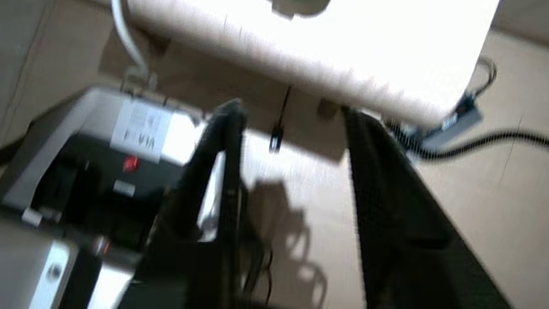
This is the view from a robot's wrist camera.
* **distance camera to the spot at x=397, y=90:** 28.7 cm.
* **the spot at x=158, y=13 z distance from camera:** 30.0 cm.
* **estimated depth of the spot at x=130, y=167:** 83.2 cm.
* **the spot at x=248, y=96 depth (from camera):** 102.4 cm.
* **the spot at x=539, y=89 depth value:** 101.5 cm.
